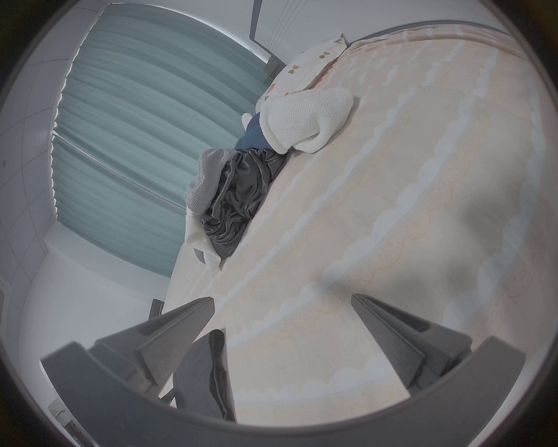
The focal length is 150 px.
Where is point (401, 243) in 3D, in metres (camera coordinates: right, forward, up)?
(0.085, 0.086, -0.014)

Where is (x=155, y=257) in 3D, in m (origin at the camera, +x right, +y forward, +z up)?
(-1.952, 1.953, -0.536)

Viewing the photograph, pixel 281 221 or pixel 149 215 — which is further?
pixel 149 215

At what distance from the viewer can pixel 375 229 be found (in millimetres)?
107

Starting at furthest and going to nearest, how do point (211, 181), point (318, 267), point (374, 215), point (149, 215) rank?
point (149, 215), point (211, 181), point (318, 267), point (374, 215)

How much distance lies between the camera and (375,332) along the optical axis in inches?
2.38

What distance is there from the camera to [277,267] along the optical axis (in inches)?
6.99

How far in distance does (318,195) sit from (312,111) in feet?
0.387

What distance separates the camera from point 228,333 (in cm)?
19.3

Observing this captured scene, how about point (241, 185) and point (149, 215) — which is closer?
point (241, 185)

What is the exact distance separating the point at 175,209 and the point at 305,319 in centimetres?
195.4

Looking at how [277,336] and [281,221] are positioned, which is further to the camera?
[281,221]

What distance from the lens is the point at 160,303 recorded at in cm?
193.3

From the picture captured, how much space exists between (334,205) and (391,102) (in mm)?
160

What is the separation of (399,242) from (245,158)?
0.263m

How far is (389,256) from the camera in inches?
3.55

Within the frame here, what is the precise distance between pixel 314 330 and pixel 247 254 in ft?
0.549

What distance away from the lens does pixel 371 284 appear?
9.2 centimetres

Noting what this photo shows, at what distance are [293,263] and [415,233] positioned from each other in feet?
0.384

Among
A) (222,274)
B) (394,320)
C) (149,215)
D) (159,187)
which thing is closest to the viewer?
(394,320)

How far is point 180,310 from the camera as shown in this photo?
6.1 cm

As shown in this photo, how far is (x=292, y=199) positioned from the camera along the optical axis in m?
0.214

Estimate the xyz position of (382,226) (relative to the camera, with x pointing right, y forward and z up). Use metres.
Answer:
(0.080, 0.103, -0.002)
